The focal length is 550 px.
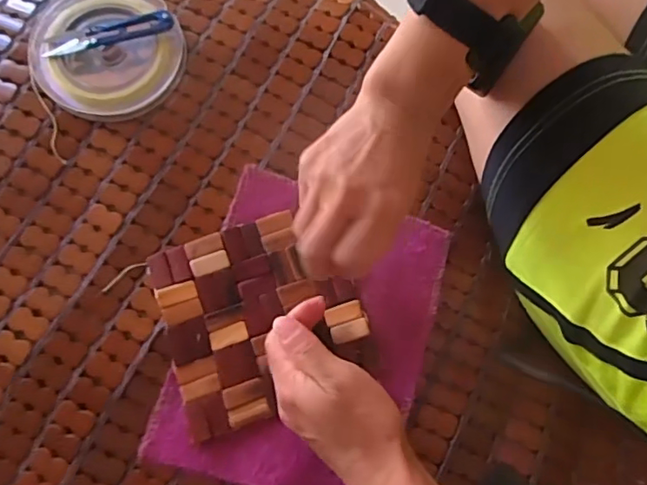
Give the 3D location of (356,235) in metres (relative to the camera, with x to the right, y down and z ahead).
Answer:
(0.021, -0.005, 0.338)

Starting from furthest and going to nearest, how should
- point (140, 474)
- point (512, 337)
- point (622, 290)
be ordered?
point (512, 337) > point (140, 474) > point (622, 290)

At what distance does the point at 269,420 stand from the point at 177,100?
262mm

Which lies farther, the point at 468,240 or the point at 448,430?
the point at 468,240

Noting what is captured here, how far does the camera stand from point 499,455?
0.40m

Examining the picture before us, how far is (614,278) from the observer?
0.35m

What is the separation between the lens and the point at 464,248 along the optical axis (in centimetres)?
44.8

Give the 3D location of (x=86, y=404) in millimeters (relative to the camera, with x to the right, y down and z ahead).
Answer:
(-164, 113, 400)

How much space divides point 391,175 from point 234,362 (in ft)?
0.59

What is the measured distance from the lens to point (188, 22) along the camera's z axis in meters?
0.47

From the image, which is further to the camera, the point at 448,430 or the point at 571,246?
the point at 448,430

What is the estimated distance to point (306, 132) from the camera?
0.45m

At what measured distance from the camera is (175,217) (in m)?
0.44

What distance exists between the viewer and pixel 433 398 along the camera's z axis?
16.20 inches

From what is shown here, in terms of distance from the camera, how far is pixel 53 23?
45.6 centimetres

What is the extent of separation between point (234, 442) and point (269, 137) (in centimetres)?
23.3

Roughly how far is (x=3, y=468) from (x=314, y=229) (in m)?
0.27

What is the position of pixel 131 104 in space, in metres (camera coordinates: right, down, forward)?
(-0.152, -0.111, 0.449)

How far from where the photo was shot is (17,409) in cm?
40.1

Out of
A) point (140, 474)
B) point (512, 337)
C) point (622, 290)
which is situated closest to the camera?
point (622, 290)

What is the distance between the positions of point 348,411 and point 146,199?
9.19 inches

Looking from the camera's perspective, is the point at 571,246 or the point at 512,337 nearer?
the point at 571,246

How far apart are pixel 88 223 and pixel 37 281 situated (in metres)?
0.05
